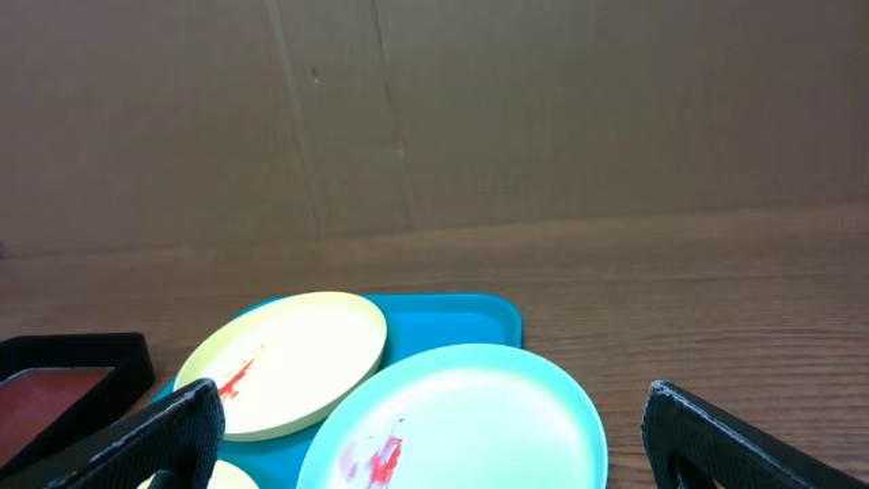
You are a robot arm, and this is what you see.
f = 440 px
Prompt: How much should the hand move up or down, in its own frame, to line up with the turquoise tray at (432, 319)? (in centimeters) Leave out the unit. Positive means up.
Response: -17.5

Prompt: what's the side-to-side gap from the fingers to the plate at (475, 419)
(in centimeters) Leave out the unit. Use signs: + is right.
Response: 3.0

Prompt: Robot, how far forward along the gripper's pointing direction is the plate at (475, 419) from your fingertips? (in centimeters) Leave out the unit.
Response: 15.5

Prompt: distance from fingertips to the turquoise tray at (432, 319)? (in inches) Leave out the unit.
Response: 13.3

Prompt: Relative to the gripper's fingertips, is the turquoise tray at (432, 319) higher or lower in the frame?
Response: higher

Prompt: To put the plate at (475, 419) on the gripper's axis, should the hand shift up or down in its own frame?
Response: down

